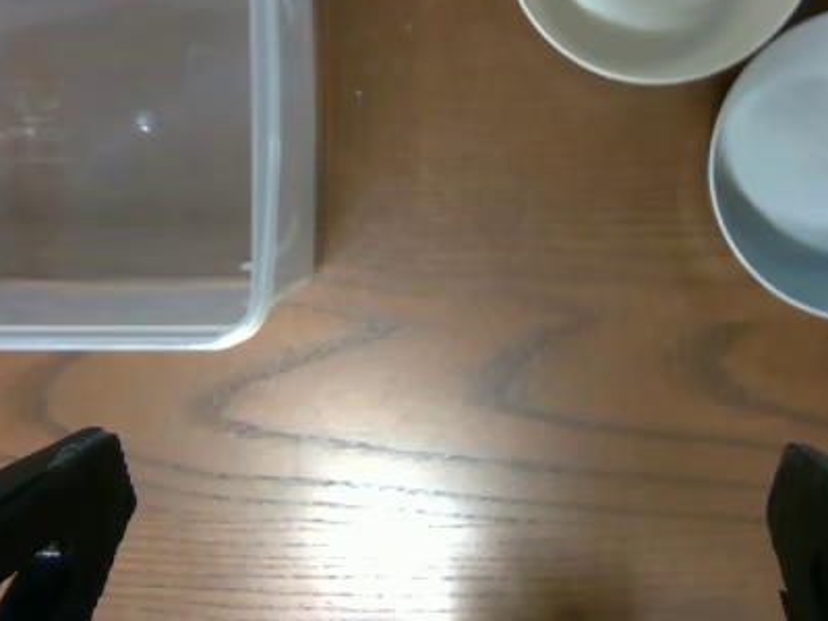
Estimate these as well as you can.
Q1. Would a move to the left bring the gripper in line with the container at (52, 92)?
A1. Yep.

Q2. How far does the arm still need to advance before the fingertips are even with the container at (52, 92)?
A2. 25.8cm.

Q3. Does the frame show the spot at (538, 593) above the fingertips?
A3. Nope.

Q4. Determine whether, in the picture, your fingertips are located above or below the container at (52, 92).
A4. Below.

